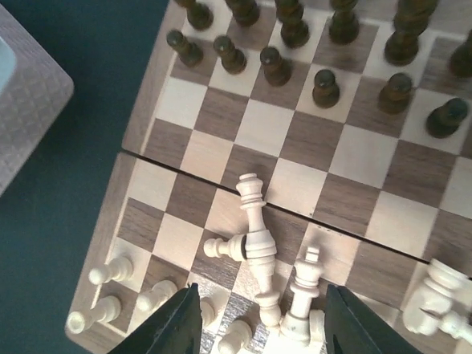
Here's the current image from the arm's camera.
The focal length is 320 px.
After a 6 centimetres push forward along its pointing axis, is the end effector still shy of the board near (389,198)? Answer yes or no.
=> yes
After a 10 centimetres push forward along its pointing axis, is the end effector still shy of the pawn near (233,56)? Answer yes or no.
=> yes
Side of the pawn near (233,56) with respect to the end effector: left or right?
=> Left, as far as I can tell.
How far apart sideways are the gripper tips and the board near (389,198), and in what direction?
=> Looks like 70 millimetres to the right.
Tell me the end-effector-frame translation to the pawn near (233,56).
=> Go 17 millimetres to the left, 64 millimetres up and 132 millimetres forward.
